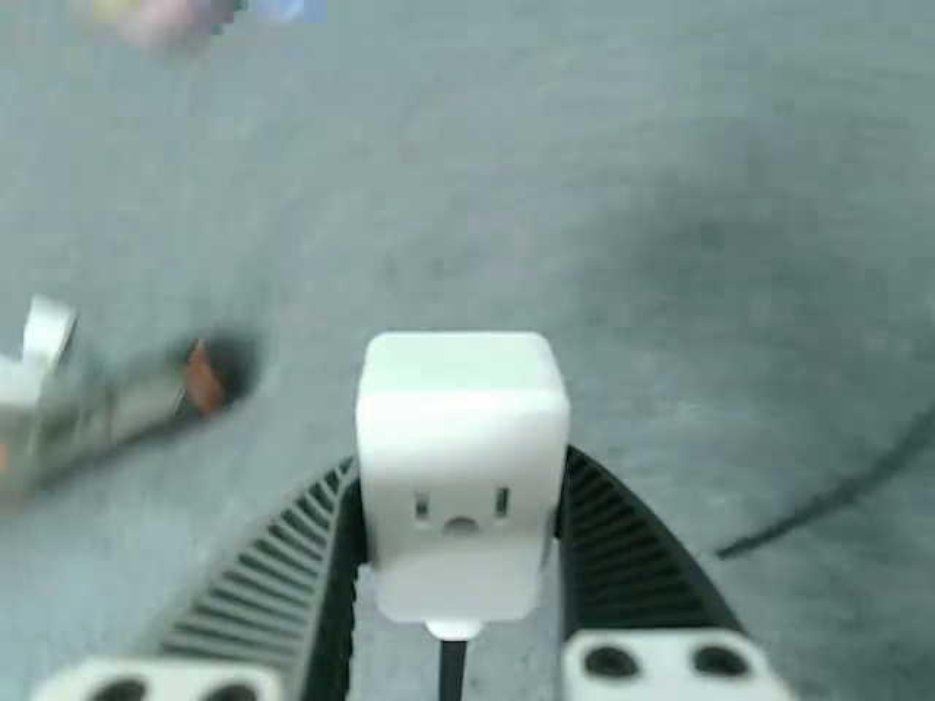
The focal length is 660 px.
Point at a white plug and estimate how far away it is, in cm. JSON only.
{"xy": [462, 412], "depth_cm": 9.9}
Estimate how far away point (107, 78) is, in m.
0.354
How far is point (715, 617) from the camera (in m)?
0.082
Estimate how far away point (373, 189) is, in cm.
31.9
